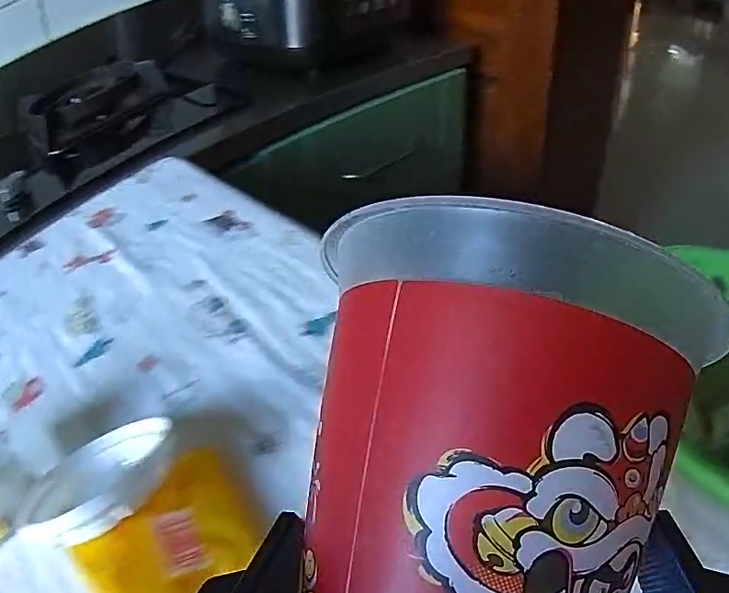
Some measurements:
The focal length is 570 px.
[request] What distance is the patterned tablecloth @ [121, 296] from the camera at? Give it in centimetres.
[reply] 40.2 centimetres.
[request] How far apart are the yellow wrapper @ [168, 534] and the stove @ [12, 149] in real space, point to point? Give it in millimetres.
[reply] 803 millimetres.
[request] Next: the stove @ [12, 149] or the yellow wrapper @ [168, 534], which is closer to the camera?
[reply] The yellow wrapper.
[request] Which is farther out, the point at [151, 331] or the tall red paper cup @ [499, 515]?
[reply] The point at [151, 331].
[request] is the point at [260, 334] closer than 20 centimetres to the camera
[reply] No.
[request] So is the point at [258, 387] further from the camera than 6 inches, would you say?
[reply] Yes.
